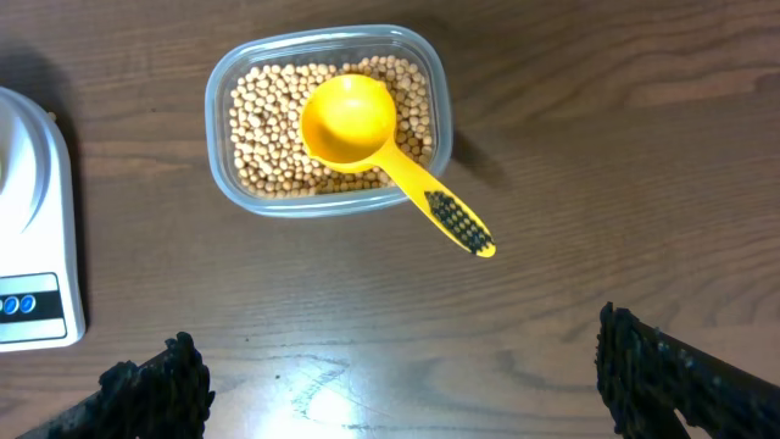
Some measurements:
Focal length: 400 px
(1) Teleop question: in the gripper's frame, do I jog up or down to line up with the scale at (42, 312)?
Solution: Move the gripper down.
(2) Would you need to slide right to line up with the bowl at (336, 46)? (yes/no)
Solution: No
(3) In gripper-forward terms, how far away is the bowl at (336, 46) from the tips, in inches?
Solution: Something like 8.5 in.
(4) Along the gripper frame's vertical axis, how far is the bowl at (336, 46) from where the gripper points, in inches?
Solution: It's 2.6 in up in the gripper's frame.
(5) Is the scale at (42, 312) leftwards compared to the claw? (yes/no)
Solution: Yes
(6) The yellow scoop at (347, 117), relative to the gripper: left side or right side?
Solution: Easy: left.
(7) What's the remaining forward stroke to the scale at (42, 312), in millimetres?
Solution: That'd be 182 mm.
